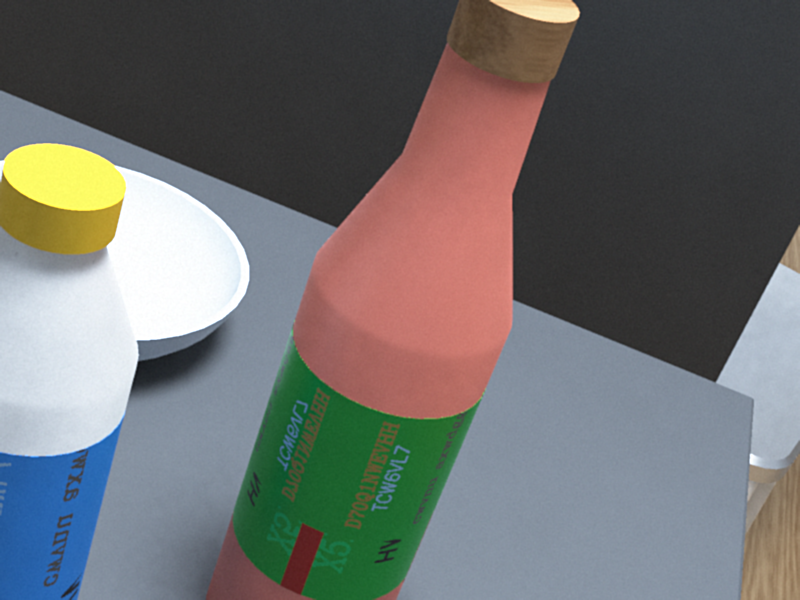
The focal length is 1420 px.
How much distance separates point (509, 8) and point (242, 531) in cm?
18.7

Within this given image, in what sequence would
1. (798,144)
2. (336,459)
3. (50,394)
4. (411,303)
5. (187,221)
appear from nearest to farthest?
(50,394) < (411,303) < (336,459) < (187,221) < (798,144)

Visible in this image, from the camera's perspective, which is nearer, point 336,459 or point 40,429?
point 40,429

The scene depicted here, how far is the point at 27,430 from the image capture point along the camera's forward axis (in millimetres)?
357

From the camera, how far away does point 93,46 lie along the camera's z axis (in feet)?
2.877

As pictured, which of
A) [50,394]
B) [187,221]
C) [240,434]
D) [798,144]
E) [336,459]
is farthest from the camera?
[798,144]

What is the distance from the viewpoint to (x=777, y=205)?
0.814 metres

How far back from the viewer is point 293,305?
63.6 cm

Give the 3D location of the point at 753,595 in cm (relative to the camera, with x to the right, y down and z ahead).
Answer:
(47.3, 39.5, 189.9)

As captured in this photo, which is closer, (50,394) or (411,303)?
(50,394)

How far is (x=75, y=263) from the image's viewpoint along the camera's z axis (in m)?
0.350

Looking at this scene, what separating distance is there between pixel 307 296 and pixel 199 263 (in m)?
0.216

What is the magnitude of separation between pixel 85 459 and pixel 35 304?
0.160 feet

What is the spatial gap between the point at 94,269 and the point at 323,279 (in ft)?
0.223

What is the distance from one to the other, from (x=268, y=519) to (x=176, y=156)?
0.506 metres

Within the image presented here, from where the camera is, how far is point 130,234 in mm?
622

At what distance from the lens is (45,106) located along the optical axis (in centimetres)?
90.6

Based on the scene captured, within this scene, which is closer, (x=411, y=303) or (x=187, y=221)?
(x=411, y=303)

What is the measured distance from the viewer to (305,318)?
0.403 metres

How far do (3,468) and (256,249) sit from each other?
0.311 meters

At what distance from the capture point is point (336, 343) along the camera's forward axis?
392 millimetres

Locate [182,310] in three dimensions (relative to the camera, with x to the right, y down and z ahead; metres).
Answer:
(-0.091, 0.004, 0.594)

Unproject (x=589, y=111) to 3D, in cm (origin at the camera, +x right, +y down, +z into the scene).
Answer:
(10.9, -10.8, 81.6)
